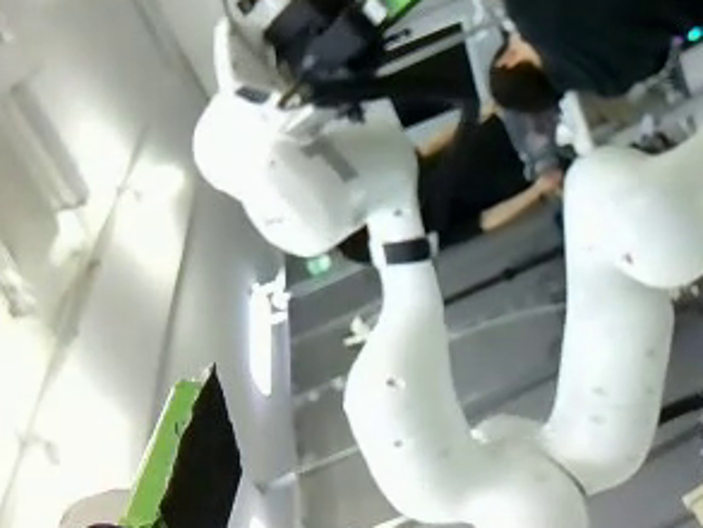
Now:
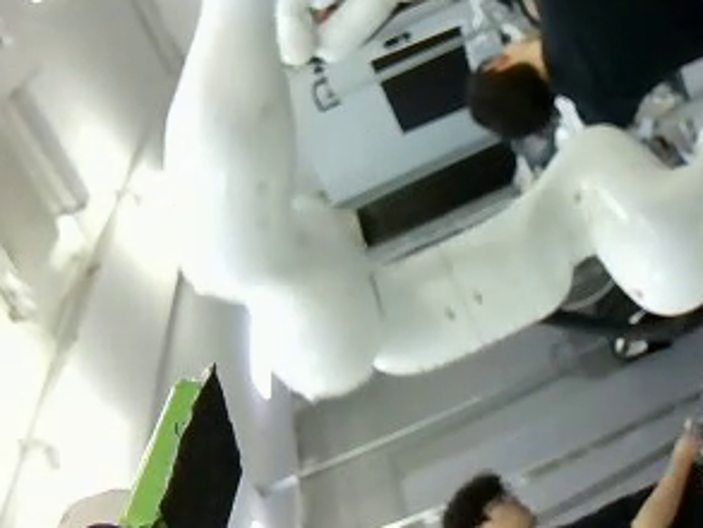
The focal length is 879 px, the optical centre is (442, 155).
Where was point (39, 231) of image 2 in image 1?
[40, 227]
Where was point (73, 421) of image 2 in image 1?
[72, 417]
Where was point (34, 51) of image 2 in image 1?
[36, 48]
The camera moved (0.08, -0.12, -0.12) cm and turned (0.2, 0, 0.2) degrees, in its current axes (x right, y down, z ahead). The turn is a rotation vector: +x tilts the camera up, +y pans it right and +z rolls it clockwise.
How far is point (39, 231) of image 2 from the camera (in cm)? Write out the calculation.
Match in image 1: (40, 227)
Lens distortion: too large to triangulate
Depth by eye ≈ 301.7 cm
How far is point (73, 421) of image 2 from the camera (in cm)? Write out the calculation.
Match in image 1: (72, 417)
Lens distortion: too large to triangulate
Depth by eye ≈ 262.1 cm
